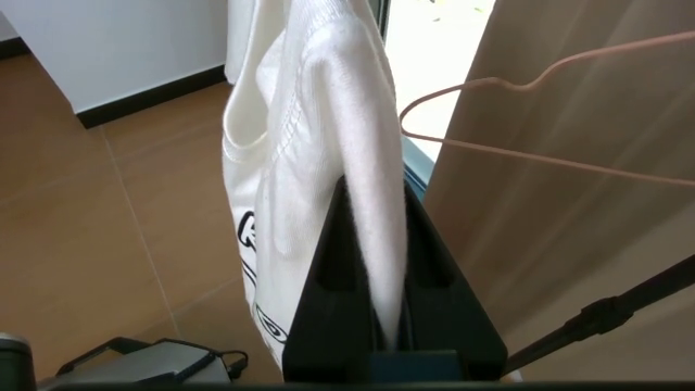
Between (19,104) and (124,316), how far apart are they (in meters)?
1.31

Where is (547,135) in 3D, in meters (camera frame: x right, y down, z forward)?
(0.354, -0.101, 0.591)

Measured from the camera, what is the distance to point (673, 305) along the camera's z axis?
0.53 metres

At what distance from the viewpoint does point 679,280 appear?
0.971ft

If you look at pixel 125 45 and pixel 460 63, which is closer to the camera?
pixel 460 63

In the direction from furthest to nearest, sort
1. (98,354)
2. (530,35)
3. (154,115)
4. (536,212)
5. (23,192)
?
1. (154,115)
2. (23,192)
3. (98,354)
4. (536,212)
5. (530,35)

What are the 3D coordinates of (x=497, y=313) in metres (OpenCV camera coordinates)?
(0.444, 0.339, 0.980)

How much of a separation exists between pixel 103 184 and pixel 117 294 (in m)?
0.51

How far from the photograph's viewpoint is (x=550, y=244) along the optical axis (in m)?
0.76

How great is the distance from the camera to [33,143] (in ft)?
5.04

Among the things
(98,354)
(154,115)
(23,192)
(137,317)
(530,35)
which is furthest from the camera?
(154,115)

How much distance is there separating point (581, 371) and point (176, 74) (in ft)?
6.02

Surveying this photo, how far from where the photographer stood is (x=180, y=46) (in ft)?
5.05

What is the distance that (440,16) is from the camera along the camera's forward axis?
1.02m

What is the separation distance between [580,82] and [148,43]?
1.59 meters

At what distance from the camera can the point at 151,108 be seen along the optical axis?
1681 mm

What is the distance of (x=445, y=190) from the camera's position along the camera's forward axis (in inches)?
35.36

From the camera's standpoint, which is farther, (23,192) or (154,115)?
(154,115)

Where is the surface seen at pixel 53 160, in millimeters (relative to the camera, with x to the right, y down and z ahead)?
(-1236, -145, 1484)

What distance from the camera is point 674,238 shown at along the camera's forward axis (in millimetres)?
453

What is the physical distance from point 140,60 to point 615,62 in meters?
1.67

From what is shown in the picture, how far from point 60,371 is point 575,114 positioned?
1232mm

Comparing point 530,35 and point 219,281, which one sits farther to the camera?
point 219,281
